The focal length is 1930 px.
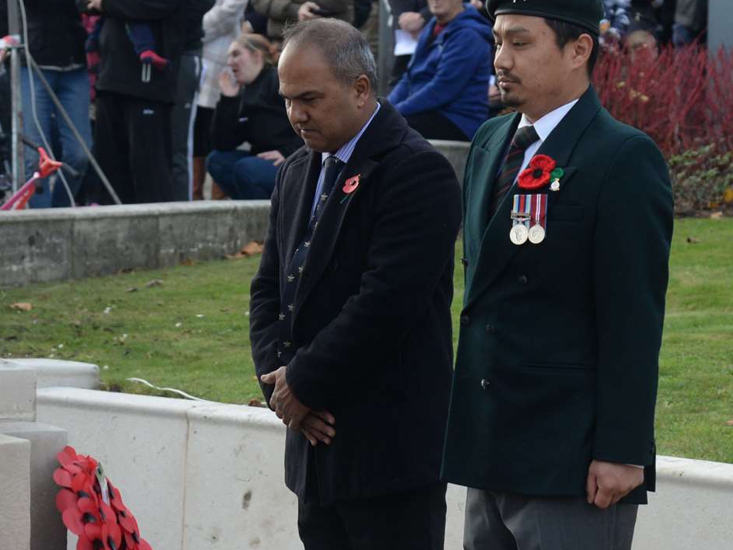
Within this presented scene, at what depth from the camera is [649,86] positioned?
1359 centimetres

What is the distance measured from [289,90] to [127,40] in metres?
7.82

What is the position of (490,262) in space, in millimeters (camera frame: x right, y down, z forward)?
(268, -26, 4165)

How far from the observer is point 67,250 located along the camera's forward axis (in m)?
11.4

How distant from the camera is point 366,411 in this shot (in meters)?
4.78

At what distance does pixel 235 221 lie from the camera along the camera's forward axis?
12276 mm

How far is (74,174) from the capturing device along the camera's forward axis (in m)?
13.0

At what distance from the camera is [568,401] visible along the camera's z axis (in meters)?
4.06

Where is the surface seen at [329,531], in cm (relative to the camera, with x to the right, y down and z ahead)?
(-9, 66, 494)

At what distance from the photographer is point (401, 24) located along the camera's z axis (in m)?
13.5

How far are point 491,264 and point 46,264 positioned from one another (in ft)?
24.5

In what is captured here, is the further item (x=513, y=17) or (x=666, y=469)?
(x=666, y=469)

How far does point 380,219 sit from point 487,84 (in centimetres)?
771

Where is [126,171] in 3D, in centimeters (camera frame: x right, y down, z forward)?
(-161, -70, 1297)

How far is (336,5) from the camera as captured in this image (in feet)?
43.4

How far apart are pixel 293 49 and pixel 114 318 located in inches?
220

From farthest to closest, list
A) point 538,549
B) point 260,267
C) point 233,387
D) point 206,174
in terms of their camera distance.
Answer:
point 206,174 → point 233,387 → point 260,267 → point 538,549

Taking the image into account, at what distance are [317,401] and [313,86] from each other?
77cm

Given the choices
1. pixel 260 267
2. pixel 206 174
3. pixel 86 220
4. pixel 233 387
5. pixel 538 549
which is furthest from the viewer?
pixel 206 174

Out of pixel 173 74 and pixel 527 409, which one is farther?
pixel 173 74

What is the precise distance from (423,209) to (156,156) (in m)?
8.14

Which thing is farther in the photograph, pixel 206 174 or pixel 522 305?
pixel 206 174

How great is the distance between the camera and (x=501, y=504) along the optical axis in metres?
4.19
